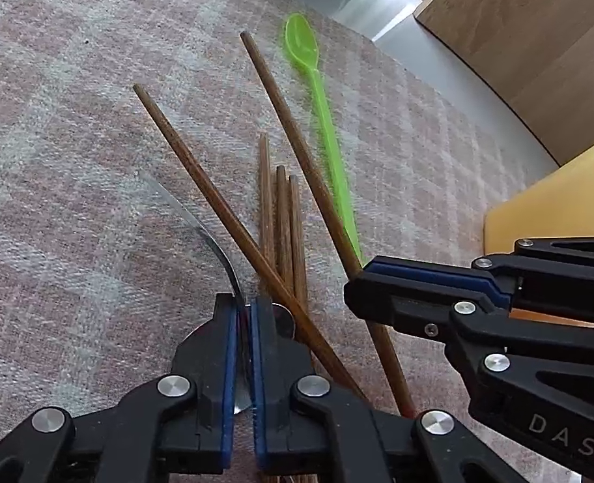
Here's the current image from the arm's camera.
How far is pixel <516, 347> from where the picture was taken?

Approx. 10 centimetres

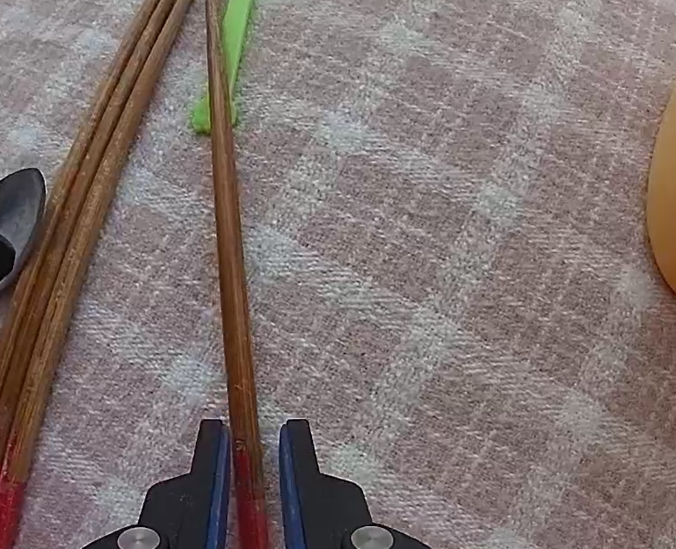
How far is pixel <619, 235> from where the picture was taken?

Approx. 14 centimetres

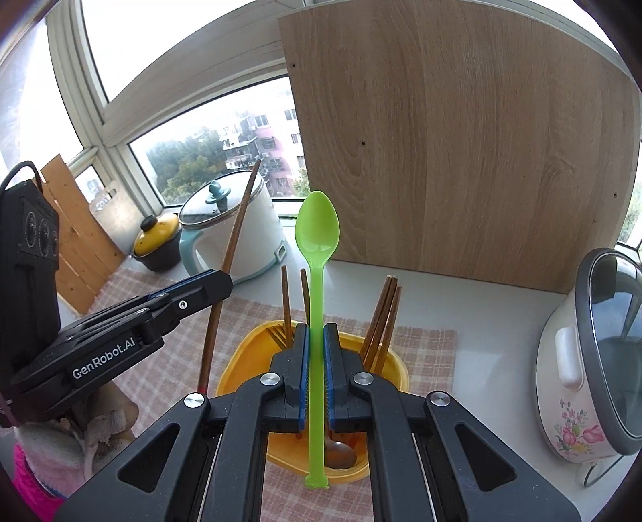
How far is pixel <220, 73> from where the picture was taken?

Approx. 30 centimetres

